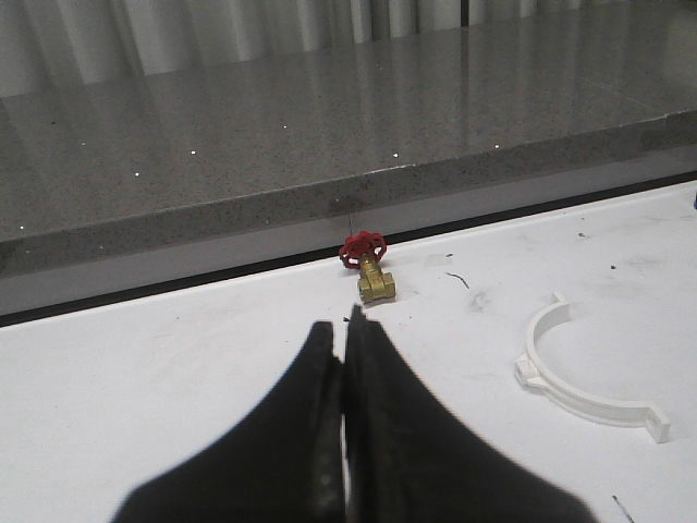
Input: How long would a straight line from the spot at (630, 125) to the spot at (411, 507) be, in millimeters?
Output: 638 mm.
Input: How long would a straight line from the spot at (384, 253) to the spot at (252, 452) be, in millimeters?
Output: 504 mm.
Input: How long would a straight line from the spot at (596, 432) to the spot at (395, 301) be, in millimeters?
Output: 210 mm.
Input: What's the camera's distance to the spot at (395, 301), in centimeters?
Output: 52.8 cm.
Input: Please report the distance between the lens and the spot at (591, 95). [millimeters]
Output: 684 mm.
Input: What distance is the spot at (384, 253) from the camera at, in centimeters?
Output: 57.1 cm.
